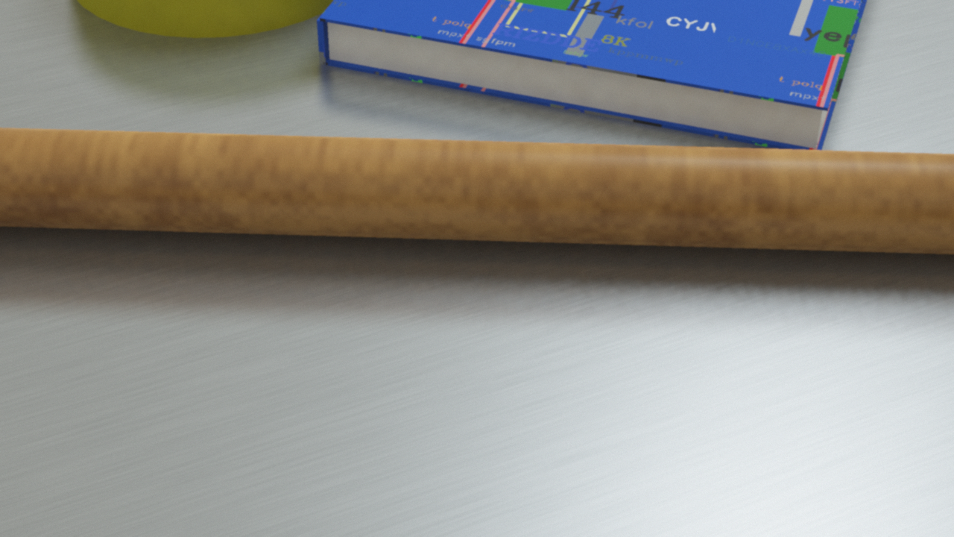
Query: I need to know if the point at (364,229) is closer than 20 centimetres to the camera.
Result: No.
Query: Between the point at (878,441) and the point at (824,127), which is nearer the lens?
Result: The point at (878,441).
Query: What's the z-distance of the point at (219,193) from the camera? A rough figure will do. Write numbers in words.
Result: Thirty-eight centimetres.
